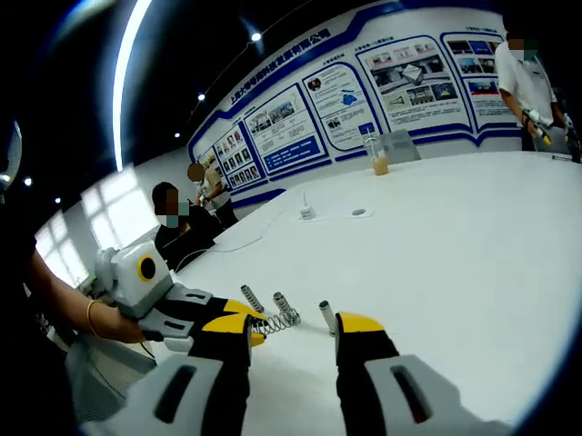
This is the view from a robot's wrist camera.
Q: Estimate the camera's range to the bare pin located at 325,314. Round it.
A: Around 8 inches
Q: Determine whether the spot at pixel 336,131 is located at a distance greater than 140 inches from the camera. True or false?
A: False
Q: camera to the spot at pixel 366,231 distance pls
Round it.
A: Around 16 inches
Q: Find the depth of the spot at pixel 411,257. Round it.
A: Around 11 inches
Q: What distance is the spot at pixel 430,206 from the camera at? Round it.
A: Around 15 inches
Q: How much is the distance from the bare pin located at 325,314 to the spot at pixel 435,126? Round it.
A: Around 84 inches
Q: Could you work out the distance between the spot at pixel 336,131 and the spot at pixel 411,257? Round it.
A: Around 85 inches
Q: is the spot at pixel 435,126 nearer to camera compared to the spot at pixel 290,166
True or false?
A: True
